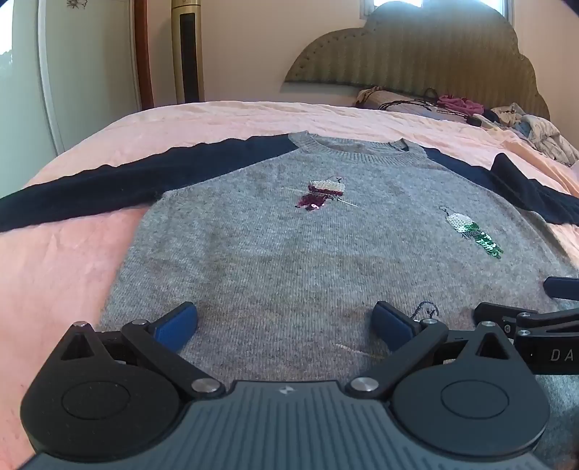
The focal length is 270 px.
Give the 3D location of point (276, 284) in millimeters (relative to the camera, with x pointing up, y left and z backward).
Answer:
(-25, 6, -153)

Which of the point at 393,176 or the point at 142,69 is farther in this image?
the point at 142,69

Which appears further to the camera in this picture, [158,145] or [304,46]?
[304,46]

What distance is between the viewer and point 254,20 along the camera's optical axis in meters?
0.965

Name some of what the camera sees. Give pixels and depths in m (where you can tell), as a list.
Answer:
- small grey knit sweater [290, 246]: 0.178 m
- pink bed sheet [54, 260]: 0.157 m
- padded headboard [416, 51]: 1.033 m
- white door [72, 72]
- tall gold fan tower [186, 51]: 0.872 m

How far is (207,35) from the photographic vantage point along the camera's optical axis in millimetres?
994

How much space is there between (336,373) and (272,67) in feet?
4.487

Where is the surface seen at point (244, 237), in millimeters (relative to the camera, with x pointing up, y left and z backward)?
(2, 29, -184)

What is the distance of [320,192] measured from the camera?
0.238 m

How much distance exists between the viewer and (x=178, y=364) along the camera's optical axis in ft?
0.219

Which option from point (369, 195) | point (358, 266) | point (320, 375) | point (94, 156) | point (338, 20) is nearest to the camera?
point (320, 375)

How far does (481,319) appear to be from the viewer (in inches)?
4.97

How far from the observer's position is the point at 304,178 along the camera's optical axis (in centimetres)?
25.9

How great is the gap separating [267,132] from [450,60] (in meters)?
1.421

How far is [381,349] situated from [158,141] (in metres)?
0.397

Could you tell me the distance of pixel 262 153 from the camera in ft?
0.977

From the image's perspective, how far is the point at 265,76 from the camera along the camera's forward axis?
3.799 ft

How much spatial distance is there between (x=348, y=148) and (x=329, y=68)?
108.8 centimetres
